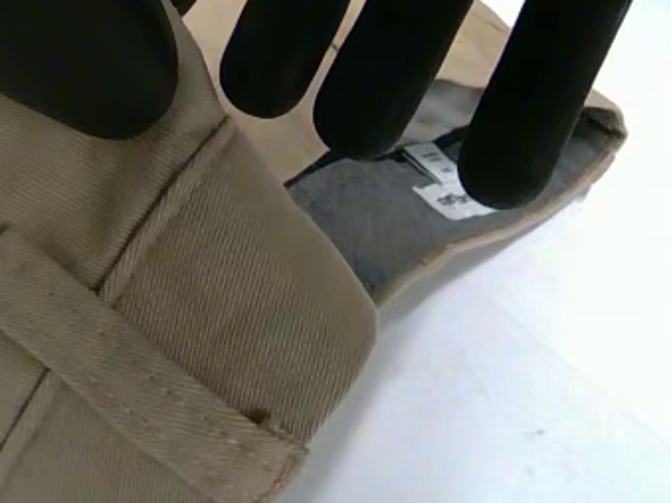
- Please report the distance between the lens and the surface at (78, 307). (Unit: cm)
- I'd say 11 cm.
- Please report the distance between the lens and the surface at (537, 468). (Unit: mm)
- The depth is 224 mm.
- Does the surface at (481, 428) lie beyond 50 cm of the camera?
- no
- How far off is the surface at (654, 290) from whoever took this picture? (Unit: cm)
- The surface at (654, 290) sits about 28 cm away.
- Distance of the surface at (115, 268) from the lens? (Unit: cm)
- Approximately 11 cm.
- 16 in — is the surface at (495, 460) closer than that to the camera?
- yes
